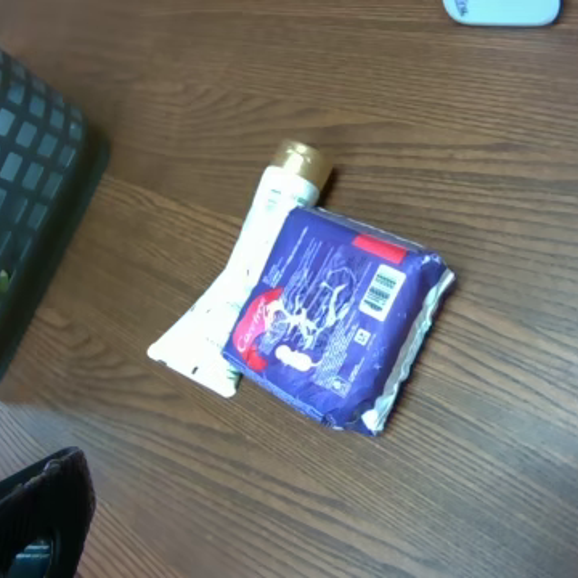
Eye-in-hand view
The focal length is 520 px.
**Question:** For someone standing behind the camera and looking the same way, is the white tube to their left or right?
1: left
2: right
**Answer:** 1

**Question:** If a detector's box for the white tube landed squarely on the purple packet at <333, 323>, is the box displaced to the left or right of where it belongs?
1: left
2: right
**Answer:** 2

